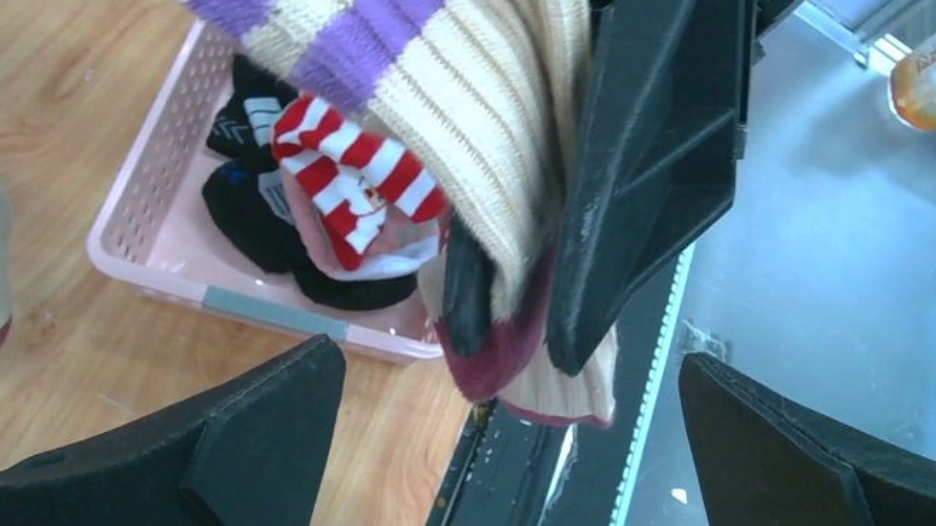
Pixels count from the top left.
Which one is less far from the gripper tips: the pink basket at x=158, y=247 or the sock at x=436, y=39? Tell me briefly.
=> The sock — that one's closer.
